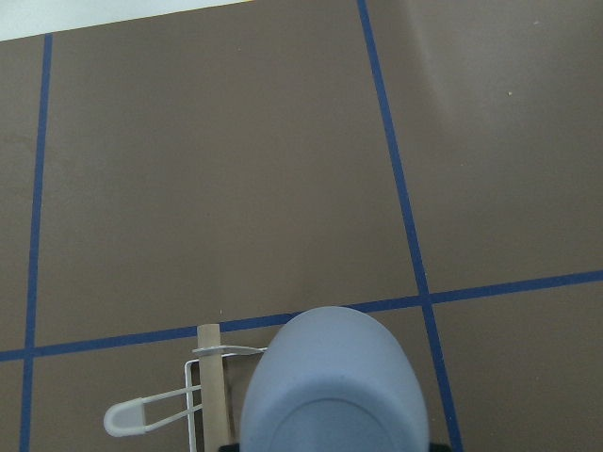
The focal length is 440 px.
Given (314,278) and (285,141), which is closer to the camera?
(314,278)

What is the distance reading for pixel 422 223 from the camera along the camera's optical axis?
0.455 metres

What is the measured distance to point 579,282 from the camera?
0.427 m

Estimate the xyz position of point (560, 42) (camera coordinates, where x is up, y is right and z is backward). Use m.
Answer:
(0.215, 0.300, -0.504)

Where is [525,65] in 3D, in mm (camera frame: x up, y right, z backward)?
(186, 256, -499)

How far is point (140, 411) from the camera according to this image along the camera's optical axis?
0.887ft

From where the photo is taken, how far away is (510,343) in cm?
41.5

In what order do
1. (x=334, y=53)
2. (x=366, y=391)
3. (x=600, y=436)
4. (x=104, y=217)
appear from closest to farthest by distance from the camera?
(x=366, y=391), (x=600, y=436), (x=104, y=217), (x=334, y=53)

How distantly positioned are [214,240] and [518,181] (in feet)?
1.076

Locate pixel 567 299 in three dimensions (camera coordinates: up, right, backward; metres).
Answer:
(-0.070, 0.258, -0.423)

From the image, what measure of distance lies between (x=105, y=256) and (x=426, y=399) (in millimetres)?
357

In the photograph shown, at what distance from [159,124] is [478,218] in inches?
14.61

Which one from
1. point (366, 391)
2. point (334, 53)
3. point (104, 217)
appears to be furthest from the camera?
point (334, 53)

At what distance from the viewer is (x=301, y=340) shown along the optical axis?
0.542 feet

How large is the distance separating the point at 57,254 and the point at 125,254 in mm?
78

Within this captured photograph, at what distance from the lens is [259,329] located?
17.20 inches

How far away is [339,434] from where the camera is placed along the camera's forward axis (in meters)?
0.136

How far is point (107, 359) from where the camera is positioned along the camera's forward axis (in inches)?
17.32

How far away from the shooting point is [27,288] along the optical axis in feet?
1.534

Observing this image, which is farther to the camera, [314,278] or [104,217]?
[104,217]

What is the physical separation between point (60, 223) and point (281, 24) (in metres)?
0.351

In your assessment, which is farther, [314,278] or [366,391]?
[314,278]

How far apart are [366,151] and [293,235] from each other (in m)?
0.125
